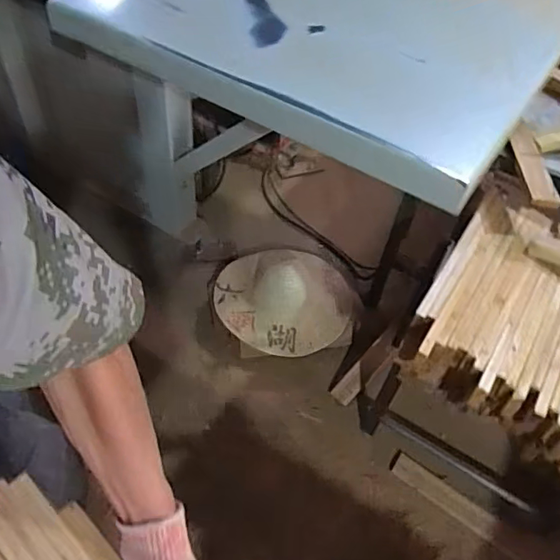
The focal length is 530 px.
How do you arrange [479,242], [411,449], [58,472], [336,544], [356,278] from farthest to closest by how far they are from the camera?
[356,278] > [411,449] > [336,544] > [479,242] > [58,472]

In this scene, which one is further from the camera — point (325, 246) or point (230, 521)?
point (325, 246)

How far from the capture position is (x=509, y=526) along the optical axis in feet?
4.462

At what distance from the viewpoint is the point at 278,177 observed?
2107 mm

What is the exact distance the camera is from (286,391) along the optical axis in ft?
5.003

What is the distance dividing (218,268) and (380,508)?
89.4 cm

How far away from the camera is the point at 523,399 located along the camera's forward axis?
88.0 centimetres

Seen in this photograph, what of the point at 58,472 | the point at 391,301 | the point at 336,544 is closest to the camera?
the point at 58,472

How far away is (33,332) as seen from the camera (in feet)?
1.040

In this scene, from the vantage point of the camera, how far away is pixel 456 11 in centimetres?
112.5

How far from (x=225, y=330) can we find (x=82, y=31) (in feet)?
2.955

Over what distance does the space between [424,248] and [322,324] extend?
37.2cm

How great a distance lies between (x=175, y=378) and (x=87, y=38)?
0.927m

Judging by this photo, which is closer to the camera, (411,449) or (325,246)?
(411,449)

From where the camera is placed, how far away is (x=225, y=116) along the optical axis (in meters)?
1.981

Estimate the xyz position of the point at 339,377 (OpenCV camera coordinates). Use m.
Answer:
(0.174, 0.285, 1.539)

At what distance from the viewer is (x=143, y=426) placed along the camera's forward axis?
468mm

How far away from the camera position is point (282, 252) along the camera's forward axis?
68.62 inches

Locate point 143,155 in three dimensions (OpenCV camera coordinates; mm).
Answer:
(-411, -377, 1594)

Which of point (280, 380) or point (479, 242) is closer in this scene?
point (479, 242)

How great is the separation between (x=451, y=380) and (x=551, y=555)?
678 mm

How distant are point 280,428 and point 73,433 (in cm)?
103.4

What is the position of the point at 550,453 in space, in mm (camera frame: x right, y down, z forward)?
(461, 296, 899)
